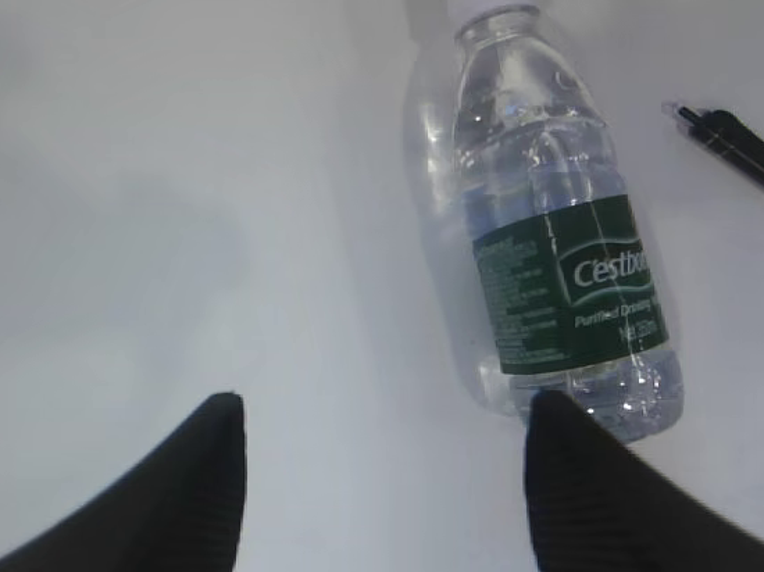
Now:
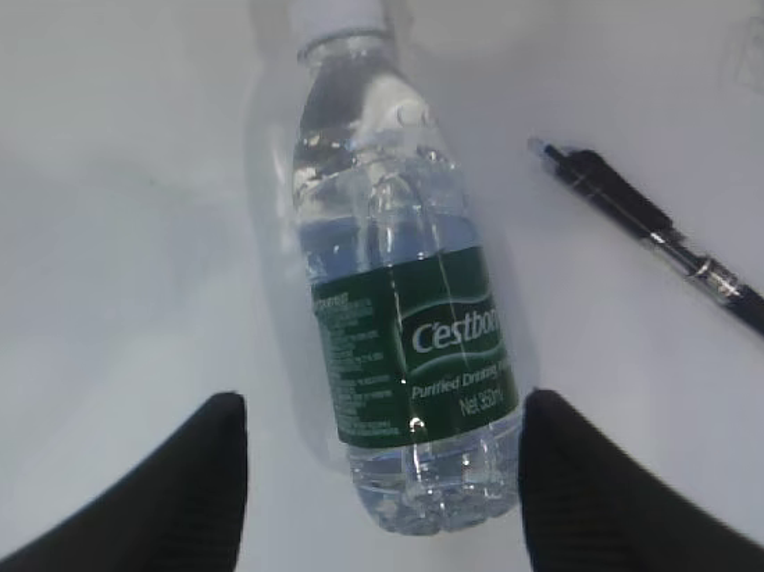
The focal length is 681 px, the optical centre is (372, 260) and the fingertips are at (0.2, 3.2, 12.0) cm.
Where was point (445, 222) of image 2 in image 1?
[595, 173]
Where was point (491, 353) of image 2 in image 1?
[644, 288]
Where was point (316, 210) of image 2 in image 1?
[475, 171]
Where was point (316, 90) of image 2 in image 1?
[473, 65]
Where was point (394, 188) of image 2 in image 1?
[547, 146]
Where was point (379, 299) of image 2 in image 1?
[542, 241]
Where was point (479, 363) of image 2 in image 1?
[635, 296]
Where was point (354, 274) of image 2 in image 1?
[517, 221]
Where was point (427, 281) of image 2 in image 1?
[583, 224]
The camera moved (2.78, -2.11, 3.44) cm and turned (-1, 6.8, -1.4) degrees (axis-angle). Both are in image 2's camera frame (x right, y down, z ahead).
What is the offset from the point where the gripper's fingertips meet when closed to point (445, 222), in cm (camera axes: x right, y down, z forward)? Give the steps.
Same point in image 1: (595, 173)
Lens distortion: small
Corrected for the turn = (595, 173) rotated by (1, -6.8, 1.4) degrees = (511, 168)
Parallax in x = 511 - 445 = 66 px
Pixels from centre = 511 - 372 = 139 px
Depth = (focal length · move right - pixels from centre · move ahead) / parallax = (681 · 2.78 - 139 · 3.44) / 66 = (1893.18 - 478.16) / 66 = 1415.02 / 66 = 21.4 cm
Right of the camera = (x - centre x) · depth / focal length = (445 - 372) · 21.4 / 681 = 2.3 cm
Down from the camera = (y - centre y) · depth / focal length = (222 - 260) · 21.4 / 681 = -1.2 cm
From the fingertips = (right, down, depth) - fingertips = (2.3, -1.2, 21.4) - (0.2, 3.2, 12.0) = (2.1, -4.4, 9.4) cm
Would the fingertips close on that exact spot? no
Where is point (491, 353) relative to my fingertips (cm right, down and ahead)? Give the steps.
Same point in image 1: (644, 288)
Lens distortion: small
Corrected for the turn = (644, 288) rotated by (1, -6.8, 1.4) degrees = (553, 281)
Parallax in y = 281 - 353 = -72 px
Pixels from centre = 281 - 260 = 21 px
Depth = (focal length · move down - pixels from centre · move ahead) / parallax = (681 · (-2.11) - 21 · 3.44) / (-72) = (-1436.91 - 72.24) / (-72) = -1509.15 / (-72) = 21.0 cm
Right of the camera = (x - centre x) · depth / focal length = (491 - 372) · 21.0 / 681 = 3.7 cm
Down from the camera = (y - centre y) · depth / focal length = (353 - 260) · 21.0 / 681 = 2.9 cm
From the fingertips = (right, down, depth) - fingertips = (3.7, 2.9, 21.0) - (0.2, 3.2, 12.0) = (3.5, -0.3, 9.0) cm
Would the fingertips close on that exact spot? no
